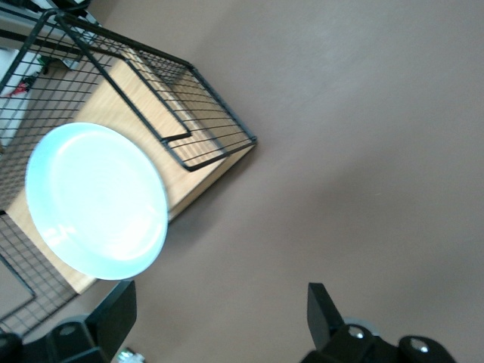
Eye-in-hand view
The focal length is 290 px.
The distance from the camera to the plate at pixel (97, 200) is 35.1 cm.
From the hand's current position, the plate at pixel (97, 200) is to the left.
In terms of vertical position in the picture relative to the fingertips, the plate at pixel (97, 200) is further up.
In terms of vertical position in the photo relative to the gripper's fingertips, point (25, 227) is further up.
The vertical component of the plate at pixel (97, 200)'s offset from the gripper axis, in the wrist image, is 1.7 cm up.
